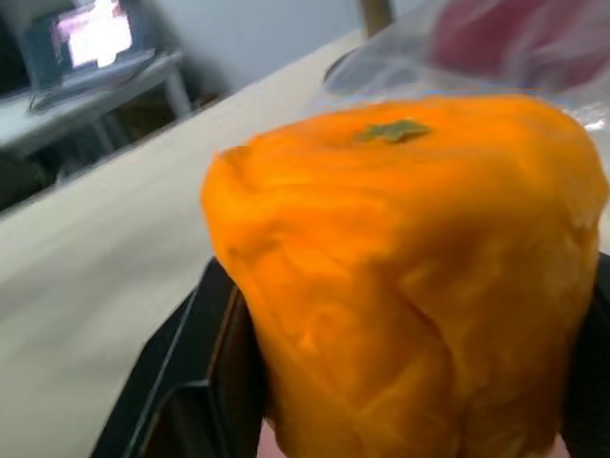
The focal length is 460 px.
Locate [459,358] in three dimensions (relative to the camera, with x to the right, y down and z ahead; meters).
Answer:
(0.020, 0.016, 0.058)

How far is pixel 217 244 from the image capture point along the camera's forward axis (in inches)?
2.64

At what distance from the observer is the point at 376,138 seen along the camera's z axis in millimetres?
67

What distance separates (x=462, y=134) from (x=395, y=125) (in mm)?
10

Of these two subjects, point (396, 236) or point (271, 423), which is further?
point (271, 423)

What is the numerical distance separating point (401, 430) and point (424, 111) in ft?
0.154

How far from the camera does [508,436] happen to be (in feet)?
0.212

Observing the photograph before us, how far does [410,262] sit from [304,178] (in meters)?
0.018

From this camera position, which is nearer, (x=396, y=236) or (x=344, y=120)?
(x=396, y=236)

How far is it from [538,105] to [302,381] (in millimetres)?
54

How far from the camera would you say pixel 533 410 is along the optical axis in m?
0.065

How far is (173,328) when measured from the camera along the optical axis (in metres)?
0.065

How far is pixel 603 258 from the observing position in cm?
7.2

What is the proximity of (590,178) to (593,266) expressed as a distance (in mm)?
12

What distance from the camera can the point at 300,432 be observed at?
6.9 cm

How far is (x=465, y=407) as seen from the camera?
0.197 ft

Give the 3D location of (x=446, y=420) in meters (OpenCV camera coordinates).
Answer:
(0.019, 0.025, 0.060)

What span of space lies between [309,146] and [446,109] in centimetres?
2.3

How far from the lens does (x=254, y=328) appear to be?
7.1 centimetres

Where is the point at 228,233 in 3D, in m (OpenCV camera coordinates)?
(-0.010, 0.001, 0.064)
